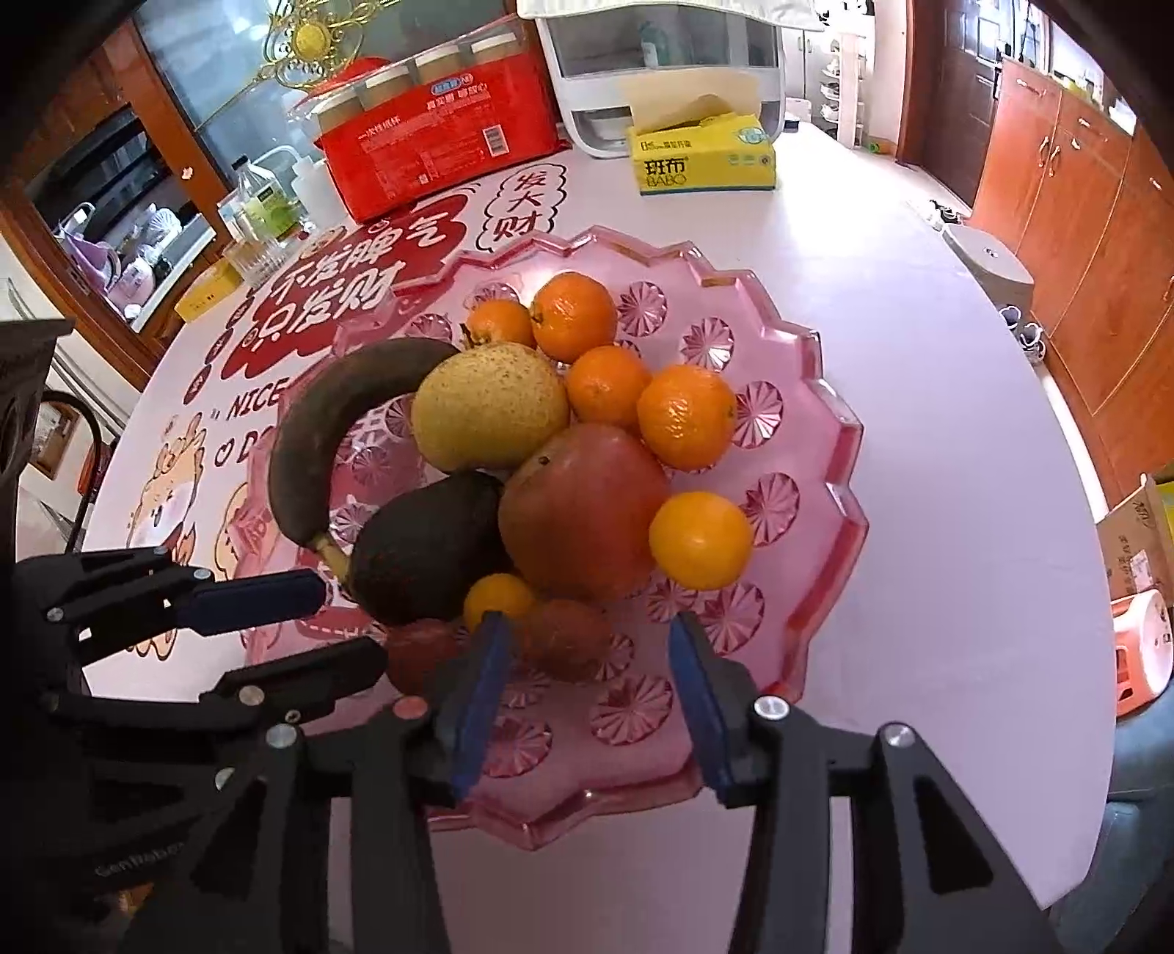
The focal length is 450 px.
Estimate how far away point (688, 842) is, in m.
0.143
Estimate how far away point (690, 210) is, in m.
0.322
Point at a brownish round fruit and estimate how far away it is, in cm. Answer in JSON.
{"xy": [569, 635], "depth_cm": 14.8}
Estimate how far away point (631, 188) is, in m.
0.358
